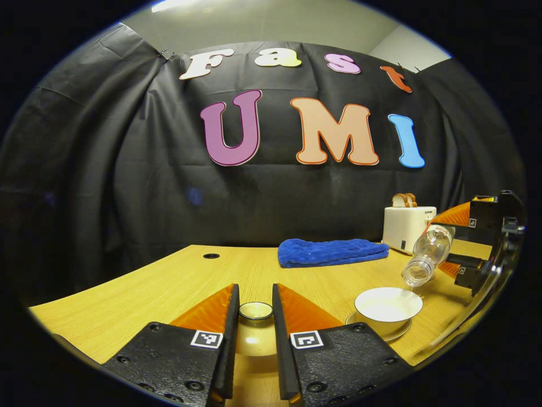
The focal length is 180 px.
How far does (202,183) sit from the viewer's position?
66.8 centimetres

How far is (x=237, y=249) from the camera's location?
26.66 inches

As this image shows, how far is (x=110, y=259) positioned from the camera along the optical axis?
1.328ft

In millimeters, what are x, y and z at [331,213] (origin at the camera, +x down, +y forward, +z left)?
(45, 667, -232)

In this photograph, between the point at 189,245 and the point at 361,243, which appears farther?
the point at 189,245

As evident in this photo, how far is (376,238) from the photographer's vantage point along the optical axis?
2.176 ft

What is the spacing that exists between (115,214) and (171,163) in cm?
32.6

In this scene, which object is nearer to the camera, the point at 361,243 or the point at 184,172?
the point at 361,243

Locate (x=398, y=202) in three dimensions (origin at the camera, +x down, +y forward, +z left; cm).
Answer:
(-0.8, 53.6, -46.2)

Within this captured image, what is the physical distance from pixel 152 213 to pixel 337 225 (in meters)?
0.715

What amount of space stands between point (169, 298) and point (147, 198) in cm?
46.3

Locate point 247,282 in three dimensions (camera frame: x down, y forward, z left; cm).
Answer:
(20.1, 36.5, 5.1)

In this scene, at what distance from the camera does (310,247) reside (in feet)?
1.978

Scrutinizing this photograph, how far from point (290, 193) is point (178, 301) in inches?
21.18

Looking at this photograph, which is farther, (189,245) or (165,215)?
(189,245)

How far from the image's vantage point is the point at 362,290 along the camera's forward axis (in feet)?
0.966

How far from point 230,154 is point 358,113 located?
0.573m

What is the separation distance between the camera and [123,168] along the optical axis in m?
0.461

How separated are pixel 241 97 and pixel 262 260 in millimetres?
645

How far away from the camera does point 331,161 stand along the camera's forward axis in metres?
0.646

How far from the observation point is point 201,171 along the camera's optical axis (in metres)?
0.664
